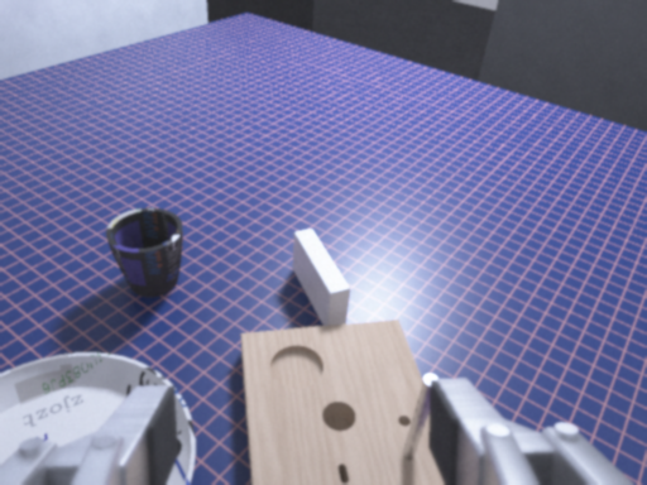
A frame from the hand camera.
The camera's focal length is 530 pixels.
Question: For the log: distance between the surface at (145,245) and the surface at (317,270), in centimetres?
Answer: 12 centimeters

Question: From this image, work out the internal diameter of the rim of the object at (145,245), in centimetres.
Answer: 4 centimeters

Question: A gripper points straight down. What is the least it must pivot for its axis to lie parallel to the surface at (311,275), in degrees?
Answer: 1°

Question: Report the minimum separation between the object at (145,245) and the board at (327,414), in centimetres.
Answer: 7 centimeters

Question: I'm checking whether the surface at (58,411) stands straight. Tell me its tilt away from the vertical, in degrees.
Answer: 90°

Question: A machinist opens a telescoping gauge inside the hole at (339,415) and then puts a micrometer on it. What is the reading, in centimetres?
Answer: 2 centimeters

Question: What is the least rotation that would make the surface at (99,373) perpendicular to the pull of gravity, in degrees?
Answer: 42°

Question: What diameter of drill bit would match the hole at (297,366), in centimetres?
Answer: 3 centimeters

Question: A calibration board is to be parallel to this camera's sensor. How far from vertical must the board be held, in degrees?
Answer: 38°

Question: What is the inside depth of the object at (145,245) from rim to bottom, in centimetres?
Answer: 4 centimeters

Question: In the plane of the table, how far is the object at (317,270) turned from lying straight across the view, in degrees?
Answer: 68°

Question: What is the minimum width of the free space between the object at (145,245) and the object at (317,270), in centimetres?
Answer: 7 centimeters

